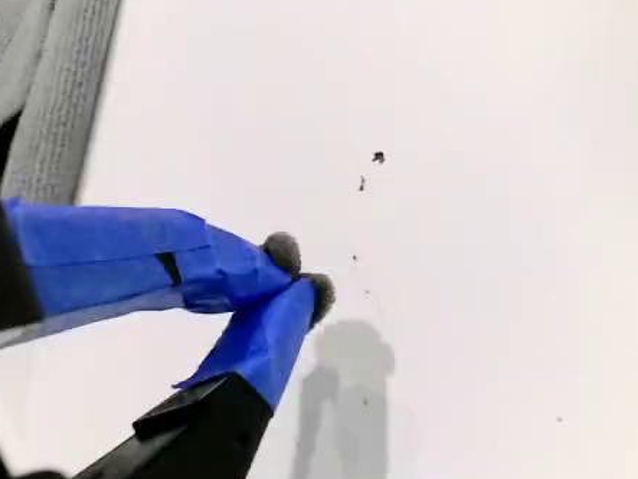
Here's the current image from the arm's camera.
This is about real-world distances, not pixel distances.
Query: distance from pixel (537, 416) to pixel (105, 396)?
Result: I get 0.137 metres.
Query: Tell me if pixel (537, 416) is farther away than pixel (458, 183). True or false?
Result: false
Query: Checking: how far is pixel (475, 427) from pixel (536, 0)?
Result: ~0.102 metres
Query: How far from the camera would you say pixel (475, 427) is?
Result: About 0.133 metres from the camera.
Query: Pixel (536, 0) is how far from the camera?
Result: 0.156 metres or so.
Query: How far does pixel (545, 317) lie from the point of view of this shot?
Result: Somewhere near 0.132 metres.
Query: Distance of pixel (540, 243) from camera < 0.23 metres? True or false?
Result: true
